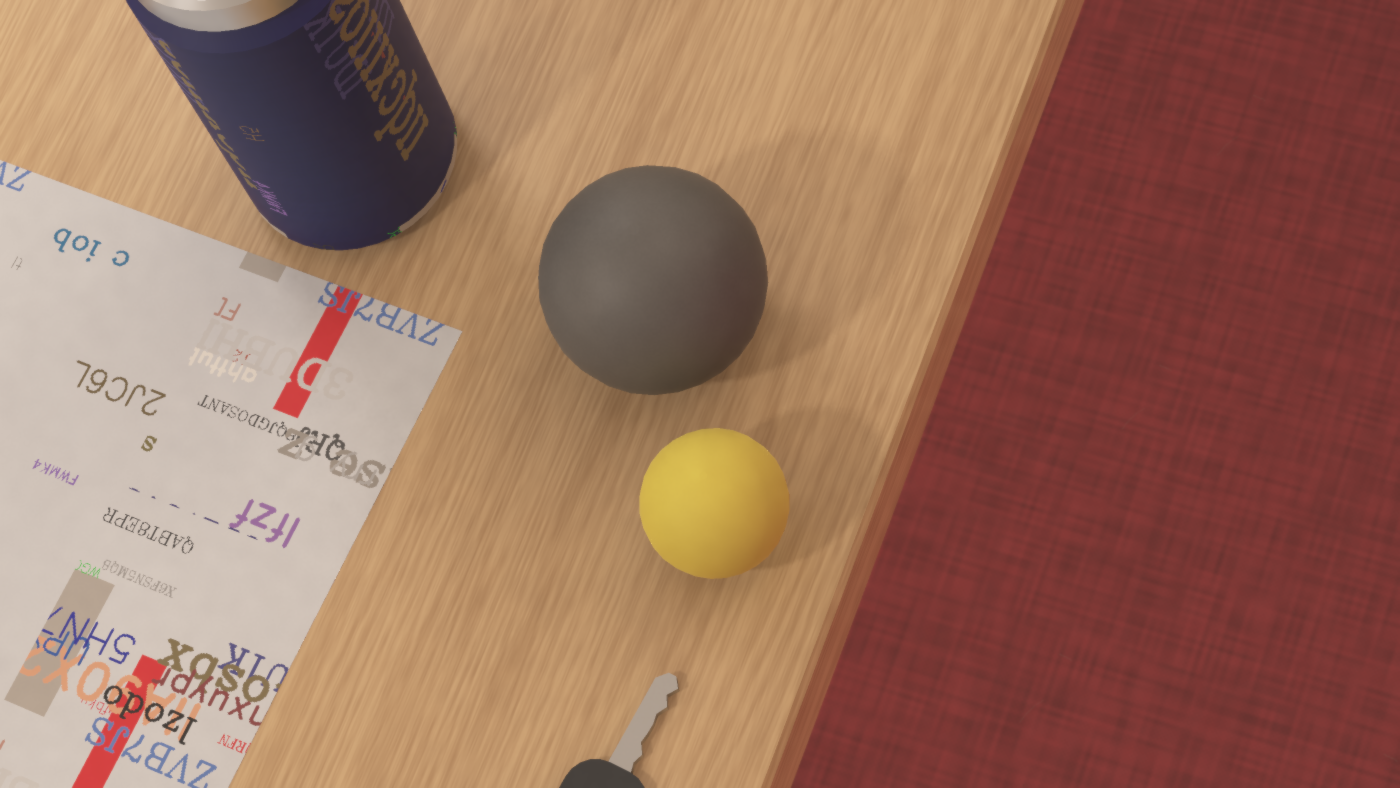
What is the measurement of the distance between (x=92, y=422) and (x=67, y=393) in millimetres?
14

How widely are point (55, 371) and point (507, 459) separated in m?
0.148

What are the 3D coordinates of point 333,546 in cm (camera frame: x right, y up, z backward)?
(-10.9, -4.5, -89.6)

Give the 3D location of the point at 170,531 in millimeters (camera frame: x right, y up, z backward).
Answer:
(-159, -41, -906)

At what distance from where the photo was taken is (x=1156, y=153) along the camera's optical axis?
1.931m

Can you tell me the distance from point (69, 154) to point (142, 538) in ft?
0.450

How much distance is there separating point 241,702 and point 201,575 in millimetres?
43

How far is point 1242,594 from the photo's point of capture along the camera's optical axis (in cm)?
180.8

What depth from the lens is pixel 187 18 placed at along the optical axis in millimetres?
807

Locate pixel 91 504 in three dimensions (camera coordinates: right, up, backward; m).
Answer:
(-0.184, -0.033, -0.913)

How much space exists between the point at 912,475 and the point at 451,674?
1016mm

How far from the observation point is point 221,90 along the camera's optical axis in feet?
2.750

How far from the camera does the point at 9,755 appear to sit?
34.83 inches

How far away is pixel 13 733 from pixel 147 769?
0.044 meters

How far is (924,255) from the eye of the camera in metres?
0.904

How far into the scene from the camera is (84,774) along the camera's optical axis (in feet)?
2.883

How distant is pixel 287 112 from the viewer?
84.8cm

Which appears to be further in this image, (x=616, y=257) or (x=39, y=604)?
(x=39, y=604)

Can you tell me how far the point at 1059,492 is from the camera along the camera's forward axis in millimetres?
1851
